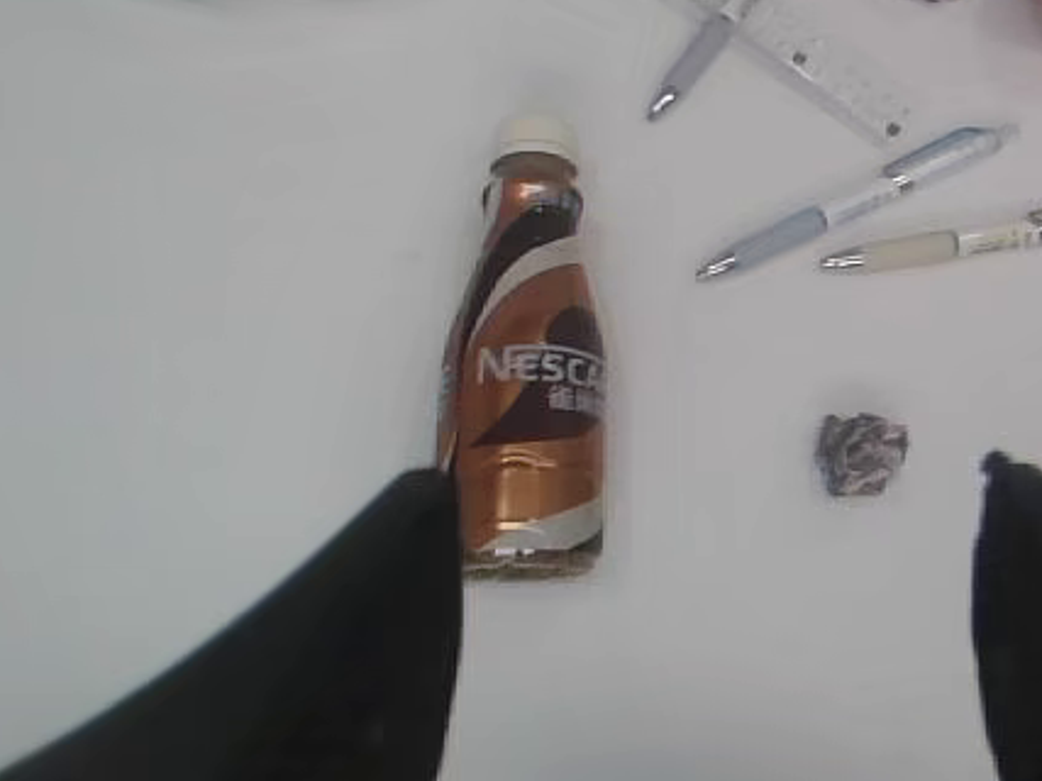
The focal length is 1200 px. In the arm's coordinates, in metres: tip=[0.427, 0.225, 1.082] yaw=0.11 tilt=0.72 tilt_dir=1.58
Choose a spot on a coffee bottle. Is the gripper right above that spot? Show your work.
Coffee bottle: pixel (518, 445)
Spot straight below the gripper: (628, 643)
Error right in the picture ~ -0.039 m
Error up in the picture ~ 0.059 m
Picture right, in the arm's axes = (cos(yaw), sin(yaw)) = (cos(0.11), sin(0.11)) = (0.994, 0.110)
Picture up, in the arm's axes = (-sin(yaw), cos(yaw)) = (-0.110, 0.994)
Move = error right * picture right + error up * picture up = -0.039 * (0.994, 0.110) + 0.059 * (-0.110, 0.994) = (-0.045, 0.054) m
Goal = tip + move = (0.427, 0.225) + (-0.045, 0.054) = (0.382, 0.279) m
Distance to move = sqrt((-0.045)**2 + 0.054**2) = 0.070 m
Lined up (within 0.02 m)? 0.070 >= 0.02, so no
